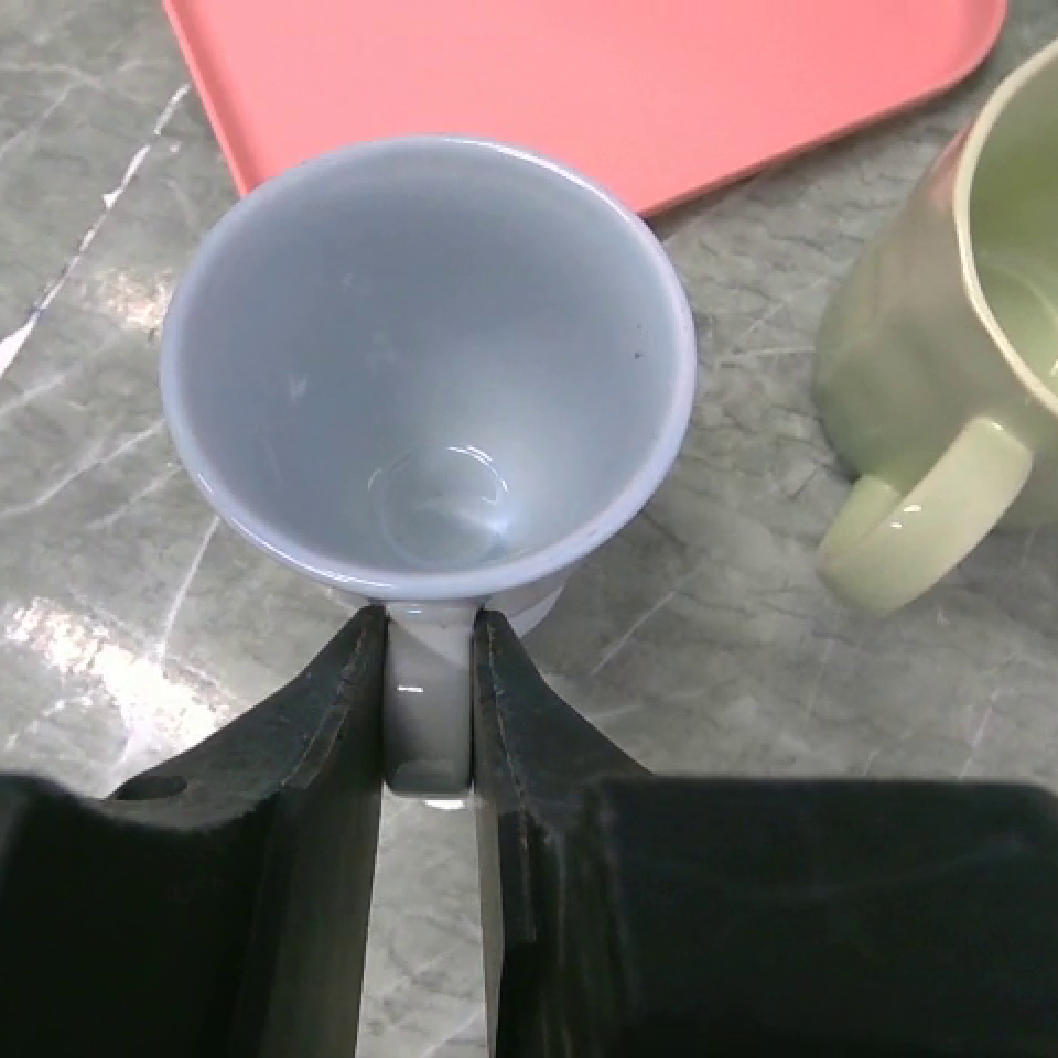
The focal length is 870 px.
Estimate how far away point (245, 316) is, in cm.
15.2
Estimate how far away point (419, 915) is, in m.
0.222
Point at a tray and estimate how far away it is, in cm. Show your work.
Pixel: (666, 98)
Opposite edges: (206, 106), (907, 106)
Size in the image = 907 − 206 = 701 px
Actual size ≈ 19.7 cm
Distance from the camera = focal length × actual size / size in the image = 870 × 19.7 / 701 = 24.4 cm
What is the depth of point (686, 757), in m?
0.224
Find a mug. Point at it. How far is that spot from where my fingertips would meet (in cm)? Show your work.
Where the fingertips would meet: at (428, 632), depth ≈ 14.9 cm
Mug: at (430, 362), depth ≈ 18.6 cm
Forward = object depth − fingertip depth = 18.6 − 14.9 = 3.7 cm
Right of the fingertips ≈ -0.1 cm
Down from the fingertips ≈ -5.3 cm
Total distance = √(forward² + right² + down²) = √(3.7² + (-0.1)² + (-5.3)²) = 6.5 cm
